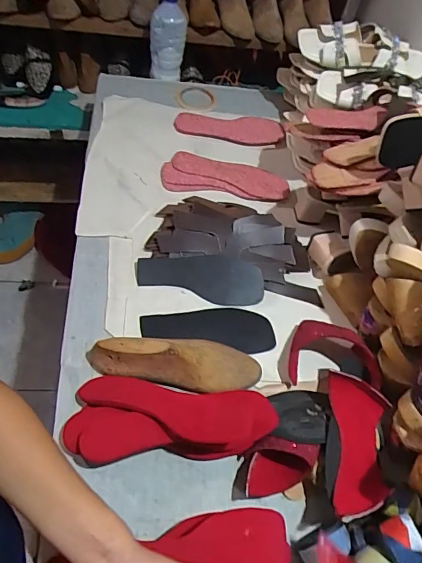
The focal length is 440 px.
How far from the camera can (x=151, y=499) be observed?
0.562 meters

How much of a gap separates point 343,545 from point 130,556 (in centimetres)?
26.0

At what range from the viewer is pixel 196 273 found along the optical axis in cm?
74.9

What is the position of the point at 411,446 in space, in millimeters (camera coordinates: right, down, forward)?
(250, 206, 554)

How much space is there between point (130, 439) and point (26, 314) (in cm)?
112.7

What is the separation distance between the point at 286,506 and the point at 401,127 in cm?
55.6

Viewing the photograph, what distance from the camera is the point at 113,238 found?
2.566ft

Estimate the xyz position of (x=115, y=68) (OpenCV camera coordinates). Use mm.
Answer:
(-278, -618, 1285)

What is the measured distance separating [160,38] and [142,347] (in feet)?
2.859

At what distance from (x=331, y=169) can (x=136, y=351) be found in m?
0.427

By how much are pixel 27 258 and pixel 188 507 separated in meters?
1.371

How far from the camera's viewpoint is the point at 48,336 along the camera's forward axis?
1.528m

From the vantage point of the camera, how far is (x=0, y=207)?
1710 mm

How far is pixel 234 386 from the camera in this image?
63.4cm

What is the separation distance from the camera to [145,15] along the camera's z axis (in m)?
1.157

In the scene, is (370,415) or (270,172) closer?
(370,415)

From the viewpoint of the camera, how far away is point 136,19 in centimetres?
116.9

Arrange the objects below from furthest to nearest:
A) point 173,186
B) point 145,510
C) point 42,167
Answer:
point 42,167 > point 173,186 > point 145,510

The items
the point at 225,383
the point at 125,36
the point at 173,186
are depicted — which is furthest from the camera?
the point at 125,36

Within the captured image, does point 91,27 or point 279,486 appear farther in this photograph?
point 91,27

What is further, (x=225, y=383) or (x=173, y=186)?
(x=173, y=186)

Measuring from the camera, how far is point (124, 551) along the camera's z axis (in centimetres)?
39.8

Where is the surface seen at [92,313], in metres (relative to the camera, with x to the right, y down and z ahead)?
(-0.188, 0.051, 0.699)
